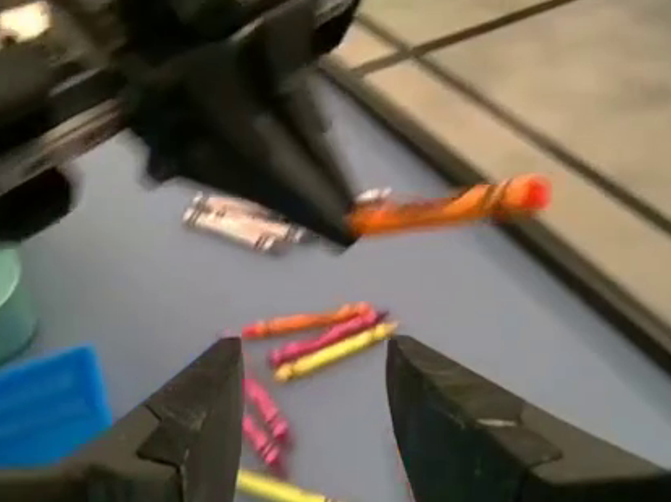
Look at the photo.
> How far in front of the end effector tip, along its axis, is the red-pink crayon at column 290, row 352 (centimeters)? Tell me briefly.
Roughly 21.3 centimetres.
> how much sideways and how much vertical for the gripper to target the red crayon at column 269, row 452
Use centimeters. Tell me briefly.
0.8 centimetres to the left and 14.5 centimetres down, roughly.
> The orange crayon at column 517, row 198 - right of the hand or not? Answer yes or no.
Yes.
> How far to go forward till I'm level with the red crayon at column 269, row 452 (centimeters)? Tell me briefly.
15.6 centimetres in the pointing direction.
> What is the depth gap between the gripper fingertips and the orange crayon at column 517, row 198, along the approach direction only (centimeters)? Tell me briefly.
That'd be 2.5 centimetres.
